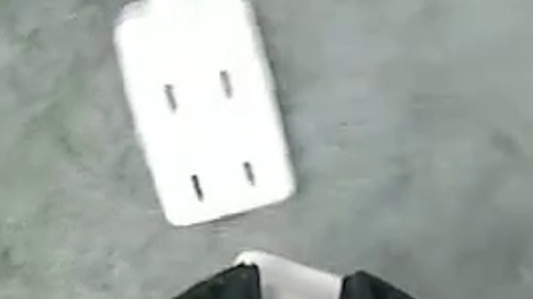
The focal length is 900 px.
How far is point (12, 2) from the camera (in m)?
0.192
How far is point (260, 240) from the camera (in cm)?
22.7
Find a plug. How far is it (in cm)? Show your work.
Location: (190, 44)
Edges: (129, 108), (268, 69)
Apparent size = sqrt((268 - 129)**2 + (108 - 69)**2) = 144 px
Physical size ~ 3.0 cm
Distance from the camera = focal length * physical size / apparent size = 900 * 3.0 / 144 = 18.8 cm
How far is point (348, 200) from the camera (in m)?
0.229
